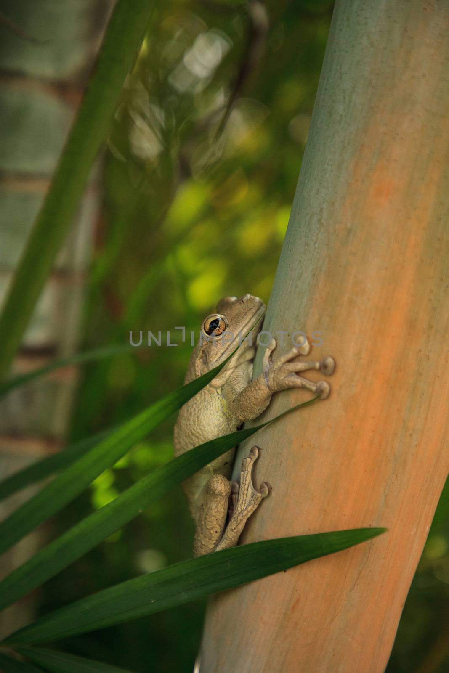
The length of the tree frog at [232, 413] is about 7 centimeters.
